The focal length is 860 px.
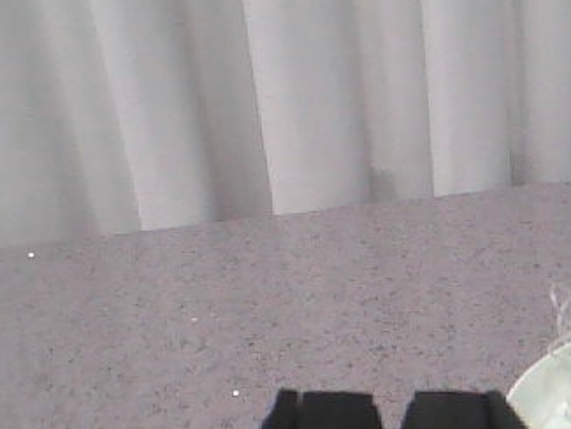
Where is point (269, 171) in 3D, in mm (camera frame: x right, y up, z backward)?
(-13, 35, -716)

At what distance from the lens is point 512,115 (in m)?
0.702

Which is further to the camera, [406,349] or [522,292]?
[522,292]

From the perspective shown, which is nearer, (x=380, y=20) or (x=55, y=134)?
(x=380, y=20)

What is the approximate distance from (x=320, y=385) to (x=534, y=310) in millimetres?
137

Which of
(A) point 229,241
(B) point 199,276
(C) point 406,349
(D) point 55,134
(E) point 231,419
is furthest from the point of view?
(D) point 55,134

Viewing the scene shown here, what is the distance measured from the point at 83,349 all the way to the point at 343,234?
0.212m

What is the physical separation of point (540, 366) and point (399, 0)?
368 mm

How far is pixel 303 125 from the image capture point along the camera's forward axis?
69.7 cm

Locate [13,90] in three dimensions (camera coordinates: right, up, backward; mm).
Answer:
(-216, 98, -734)

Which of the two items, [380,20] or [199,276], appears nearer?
[199,276]

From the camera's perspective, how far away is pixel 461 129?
69.1 centimetres

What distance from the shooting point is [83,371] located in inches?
20.33

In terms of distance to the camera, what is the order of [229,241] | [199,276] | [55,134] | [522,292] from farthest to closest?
[55,134], [229,241], [199,276], [522,292]

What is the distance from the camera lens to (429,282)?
1.810 ft

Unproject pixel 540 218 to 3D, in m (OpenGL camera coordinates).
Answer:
(0.189, -0.003, -0.624)

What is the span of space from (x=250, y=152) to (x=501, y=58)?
221 millimetres

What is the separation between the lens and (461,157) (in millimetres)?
700

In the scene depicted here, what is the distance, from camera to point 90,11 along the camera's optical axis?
0.692m

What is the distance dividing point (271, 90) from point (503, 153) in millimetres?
198

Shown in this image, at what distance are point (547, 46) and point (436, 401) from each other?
0.624 m

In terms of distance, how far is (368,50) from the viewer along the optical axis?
0.692m

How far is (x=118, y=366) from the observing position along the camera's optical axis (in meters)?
0.516
